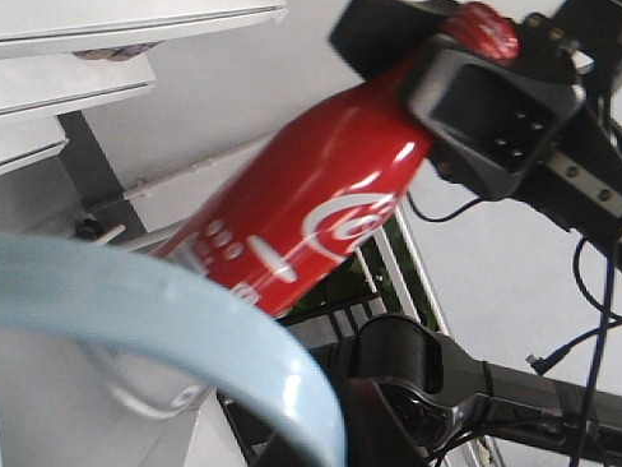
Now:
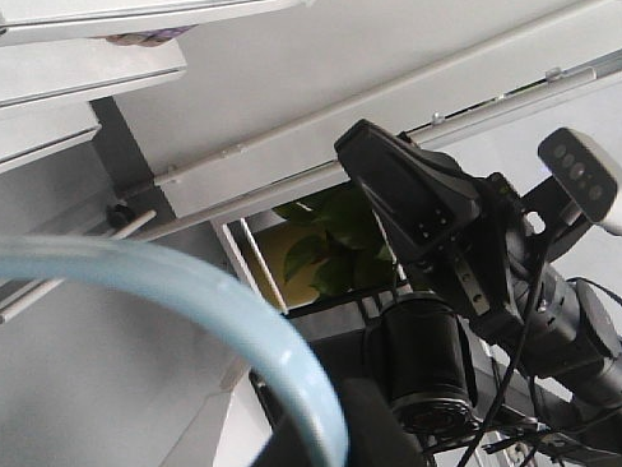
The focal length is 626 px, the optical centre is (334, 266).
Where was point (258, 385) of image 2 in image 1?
[225, 403]
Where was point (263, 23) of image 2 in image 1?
[232, 38]
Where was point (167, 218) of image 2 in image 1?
[137, 232]
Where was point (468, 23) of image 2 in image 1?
hidden
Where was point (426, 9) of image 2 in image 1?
hidden
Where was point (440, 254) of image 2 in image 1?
moved
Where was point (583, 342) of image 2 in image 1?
moved
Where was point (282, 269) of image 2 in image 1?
hidden
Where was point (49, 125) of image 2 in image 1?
[14, 140]
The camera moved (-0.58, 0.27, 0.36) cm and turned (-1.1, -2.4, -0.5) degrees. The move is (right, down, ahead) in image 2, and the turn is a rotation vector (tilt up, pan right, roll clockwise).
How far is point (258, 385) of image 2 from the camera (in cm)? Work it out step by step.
Same point in image 1: (225, 403)
Lens distortion: small
With the camera's turn undone = (225, 403) rotated by (1.1, 2.4, 0.5) degrees = (251, 389)
Shift in x = 251 - 258 = -7 px, too small to triangulate
Estimated depth ≈ 49.2 cm
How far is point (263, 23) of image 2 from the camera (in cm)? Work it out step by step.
Same point in image 1: (232, 38)
Lens distortion: small
With the camera's turn undone = (232, 38) rotated by (1.1, 2.4, 0.5) degrees = (260, 25)
Shift in x = 260 - 263 = -3 px, too small to triangulate
Estimated depth ≈ 138.5 cm
